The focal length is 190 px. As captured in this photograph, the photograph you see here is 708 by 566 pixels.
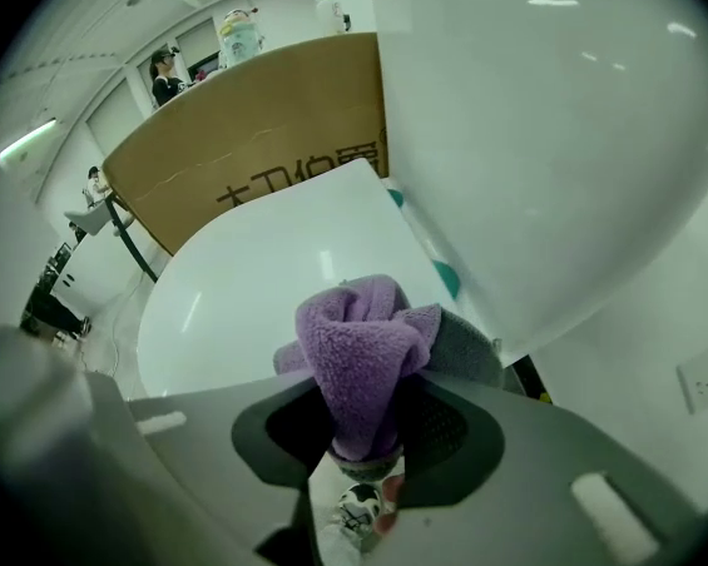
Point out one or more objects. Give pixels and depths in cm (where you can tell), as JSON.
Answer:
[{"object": "brown cardboard box", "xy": [261, 135], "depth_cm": 25.8}, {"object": "bunched purple cloth", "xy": [355, 344]}]

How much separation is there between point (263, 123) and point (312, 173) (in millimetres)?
127

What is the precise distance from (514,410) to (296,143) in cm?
40.9

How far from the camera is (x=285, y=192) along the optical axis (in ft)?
1.052

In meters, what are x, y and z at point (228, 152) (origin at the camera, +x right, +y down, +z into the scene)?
(-0.230, -0.229, 0.265)

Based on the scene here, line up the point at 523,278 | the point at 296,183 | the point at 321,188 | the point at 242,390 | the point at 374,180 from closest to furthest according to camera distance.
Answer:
the point at 242,390
the point at 523,278
the point at 374,180
the point at 321,188
the point at 296,183

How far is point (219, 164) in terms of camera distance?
27.8cm

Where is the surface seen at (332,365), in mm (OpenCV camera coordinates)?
(-9, 35, 78)

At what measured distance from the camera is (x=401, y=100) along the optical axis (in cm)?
17.0

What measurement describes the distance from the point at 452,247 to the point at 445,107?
0.434 ft

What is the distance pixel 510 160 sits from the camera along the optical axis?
0.076 meters

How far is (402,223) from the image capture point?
0.184 metres

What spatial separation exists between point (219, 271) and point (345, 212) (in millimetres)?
212

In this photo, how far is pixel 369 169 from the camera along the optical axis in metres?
0.262

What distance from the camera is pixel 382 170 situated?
1.127ft

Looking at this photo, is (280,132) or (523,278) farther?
(280,132)

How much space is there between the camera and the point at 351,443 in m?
0.083

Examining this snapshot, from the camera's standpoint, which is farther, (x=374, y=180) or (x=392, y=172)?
(x=392, y=172)
